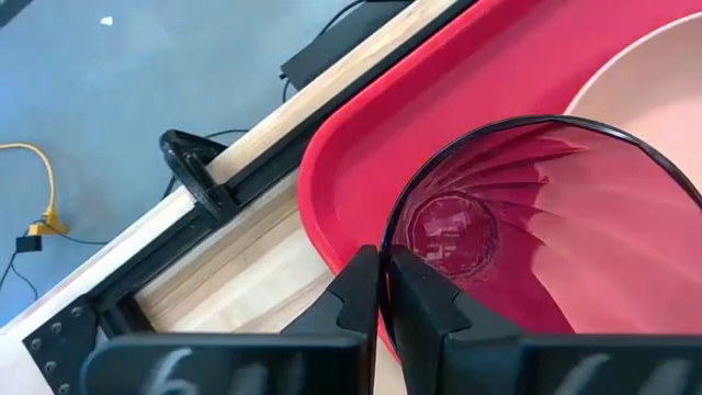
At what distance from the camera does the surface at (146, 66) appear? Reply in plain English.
The surface at (146, 66) appears at a camera distance of 1.194 meters.
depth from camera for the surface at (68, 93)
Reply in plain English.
The camera sees the surface at (68, 93) at a depth of 1.225 meters.
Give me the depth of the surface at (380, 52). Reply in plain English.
The surface at (380, 52) appears at a camera distance of 0.250 meters.
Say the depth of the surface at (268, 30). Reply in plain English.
The surface at (268, 30) lies at roughly 1.151 meters from the camera.
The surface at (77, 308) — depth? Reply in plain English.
The range from the camera to the surface at (77, 308) is 0.258 meters.
